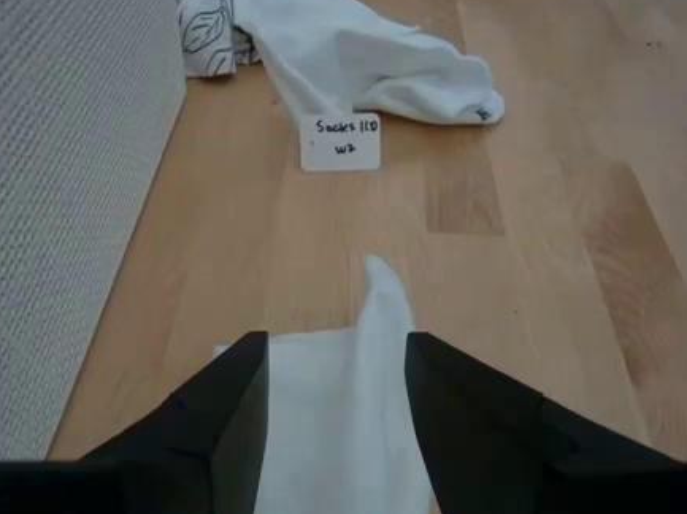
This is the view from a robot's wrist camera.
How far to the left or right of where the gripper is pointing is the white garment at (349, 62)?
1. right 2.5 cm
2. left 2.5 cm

1

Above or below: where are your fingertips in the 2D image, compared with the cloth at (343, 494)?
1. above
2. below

1

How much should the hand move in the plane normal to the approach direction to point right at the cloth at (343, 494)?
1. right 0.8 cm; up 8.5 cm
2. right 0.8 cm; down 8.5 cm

2

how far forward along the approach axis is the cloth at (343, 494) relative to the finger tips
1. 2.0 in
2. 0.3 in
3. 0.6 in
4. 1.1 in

1

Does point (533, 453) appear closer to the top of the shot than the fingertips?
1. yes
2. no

2

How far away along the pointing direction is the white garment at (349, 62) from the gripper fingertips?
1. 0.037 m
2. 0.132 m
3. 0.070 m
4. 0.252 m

4

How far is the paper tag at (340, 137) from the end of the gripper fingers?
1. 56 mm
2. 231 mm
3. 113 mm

2

